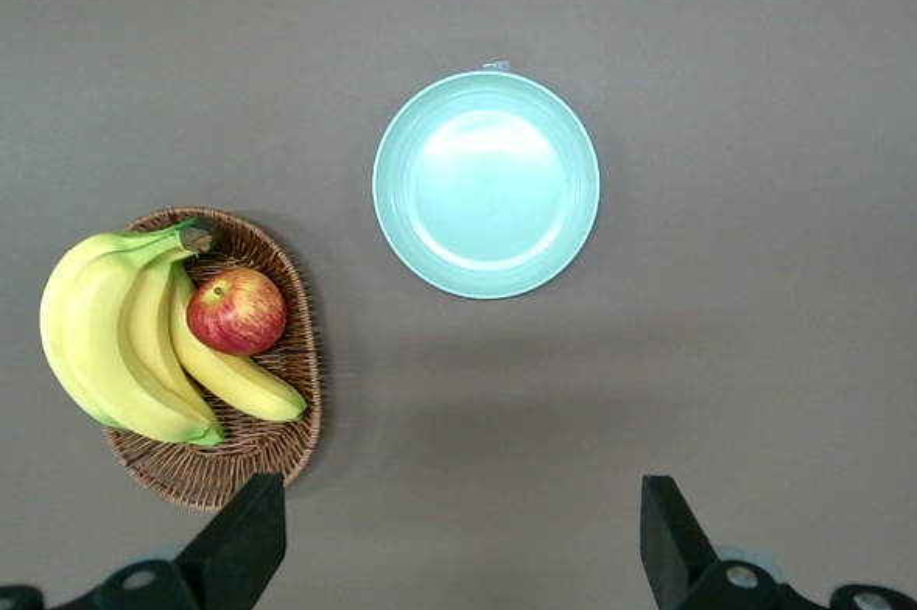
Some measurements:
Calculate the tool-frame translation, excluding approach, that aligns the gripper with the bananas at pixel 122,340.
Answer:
left 11.3 inches and down 1.0 inches
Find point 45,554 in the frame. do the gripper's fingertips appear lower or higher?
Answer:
higher
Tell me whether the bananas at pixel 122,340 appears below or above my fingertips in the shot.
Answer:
above
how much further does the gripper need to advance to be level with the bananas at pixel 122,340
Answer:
11.8 inches
